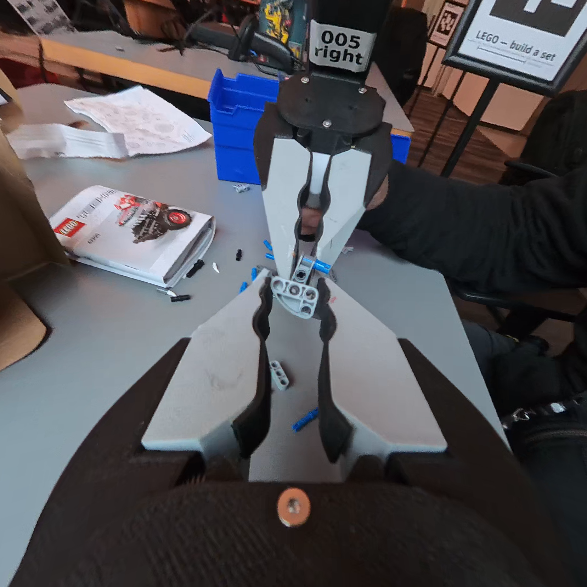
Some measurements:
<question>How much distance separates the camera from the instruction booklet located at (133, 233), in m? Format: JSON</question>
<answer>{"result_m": 0.281}</answer>
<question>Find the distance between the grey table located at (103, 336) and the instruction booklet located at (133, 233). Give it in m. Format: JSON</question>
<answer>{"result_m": 0.109}</answer>
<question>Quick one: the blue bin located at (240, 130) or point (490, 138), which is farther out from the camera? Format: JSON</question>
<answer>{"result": "point (490, 138)"}</answer>
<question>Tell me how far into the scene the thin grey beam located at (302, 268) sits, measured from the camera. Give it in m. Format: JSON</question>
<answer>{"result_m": 0.156}</answer>
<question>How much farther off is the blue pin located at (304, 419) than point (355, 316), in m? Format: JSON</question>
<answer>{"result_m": 0.093}</answer>
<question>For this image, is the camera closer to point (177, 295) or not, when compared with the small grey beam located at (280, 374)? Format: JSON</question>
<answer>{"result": false}</answer>
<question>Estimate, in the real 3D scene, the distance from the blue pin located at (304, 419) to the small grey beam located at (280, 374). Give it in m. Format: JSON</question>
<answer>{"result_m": 0.040}</answer>
